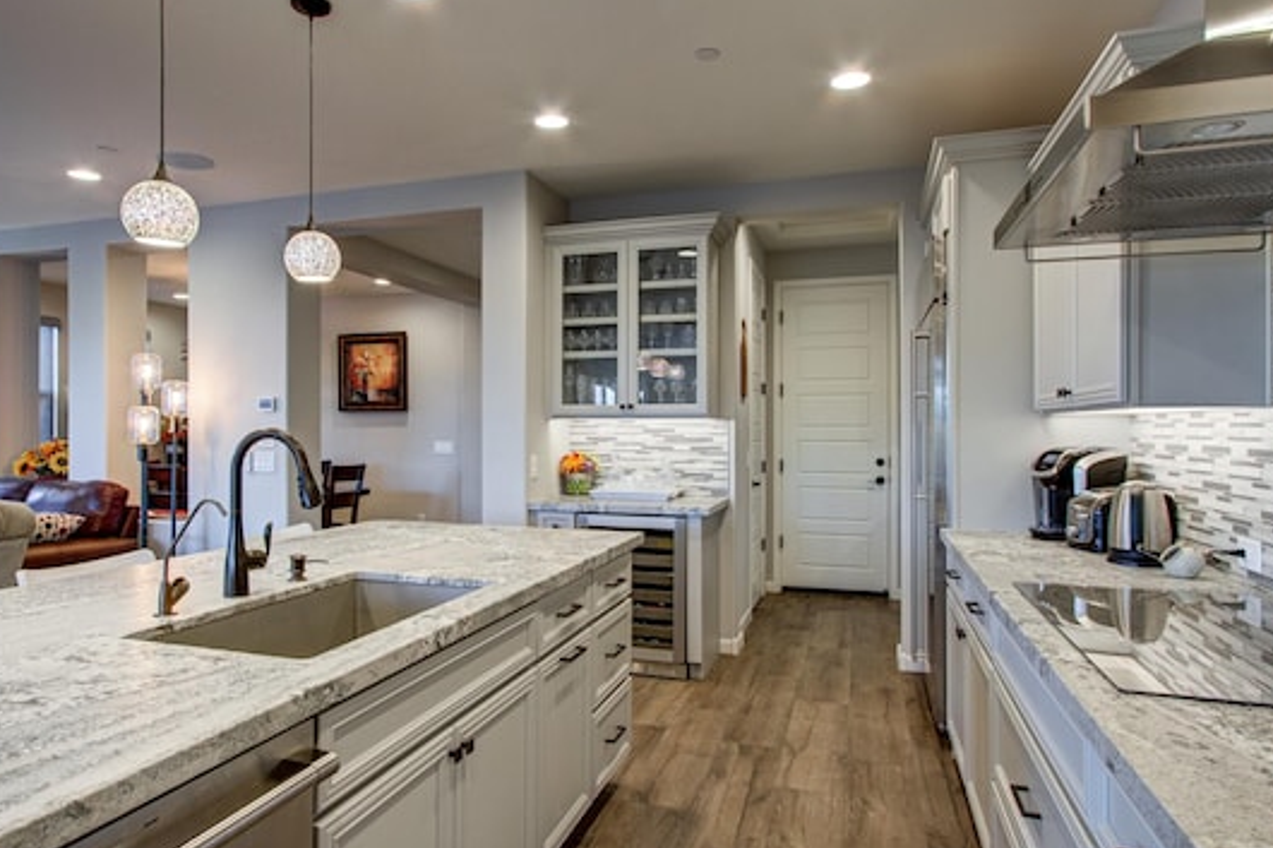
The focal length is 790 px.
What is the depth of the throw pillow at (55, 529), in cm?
506.6
